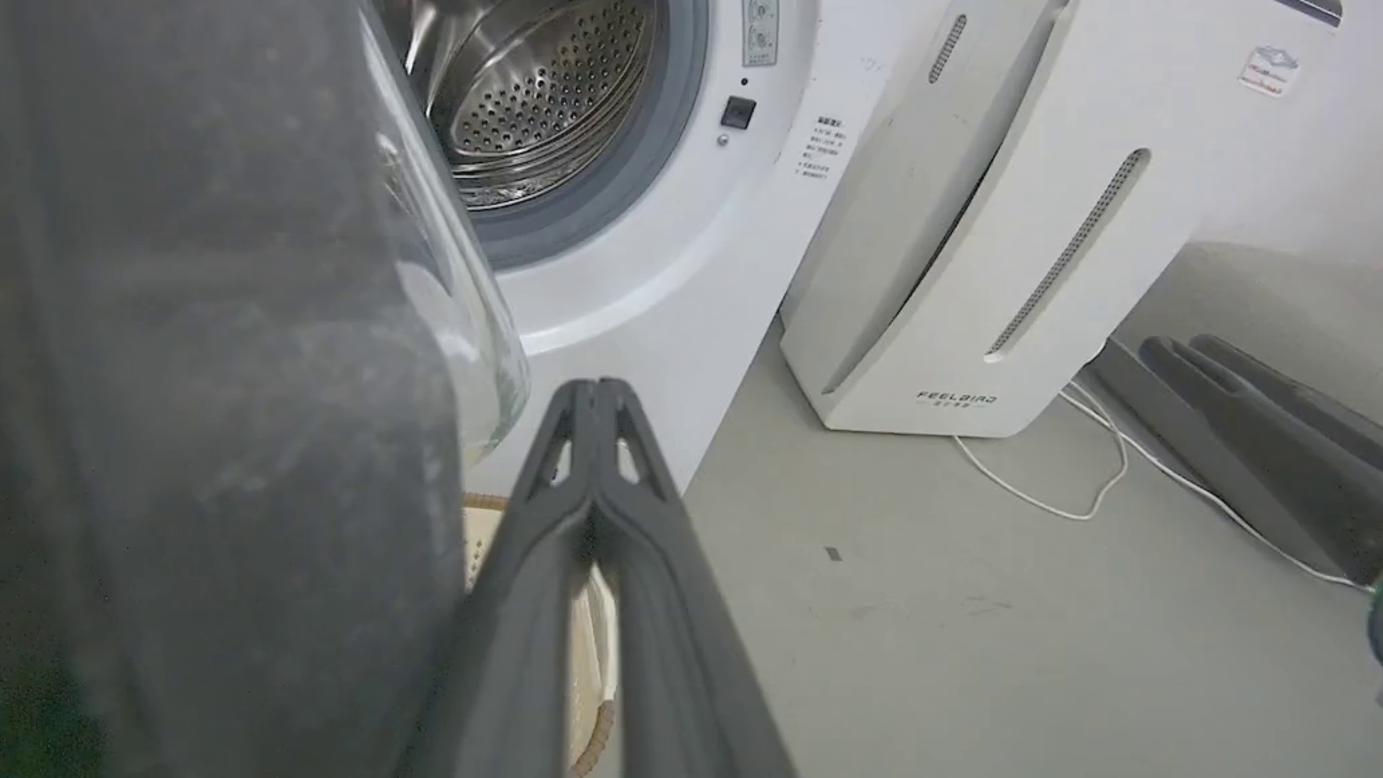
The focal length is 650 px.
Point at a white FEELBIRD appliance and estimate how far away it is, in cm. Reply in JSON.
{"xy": [1031, 189], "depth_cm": 72.1}
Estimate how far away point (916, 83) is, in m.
0.836
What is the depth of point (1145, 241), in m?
0.786
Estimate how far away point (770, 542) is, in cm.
80.0
